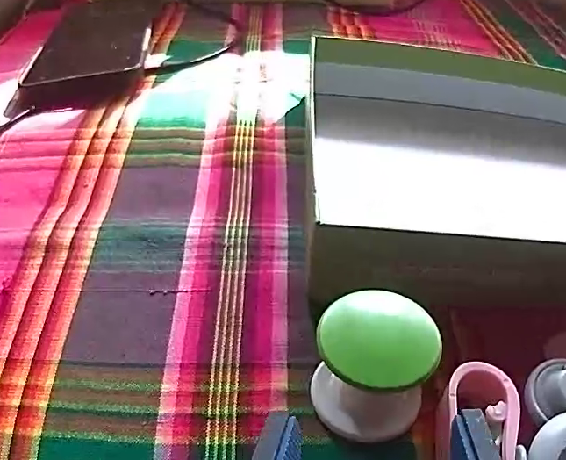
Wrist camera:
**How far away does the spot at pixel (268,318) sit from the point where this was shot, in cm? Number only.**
17.9

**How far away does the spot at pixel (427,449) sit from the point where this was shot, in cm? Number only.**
14.4

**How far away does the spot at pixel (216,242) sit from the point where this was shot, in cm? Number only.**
20.3

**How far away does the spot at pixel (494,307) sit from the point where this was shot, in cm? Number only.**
18.3

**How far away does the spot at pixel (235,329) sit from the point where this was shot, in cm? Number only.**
17.5

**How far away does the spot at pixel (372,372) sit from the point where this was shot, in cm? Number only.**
12.9

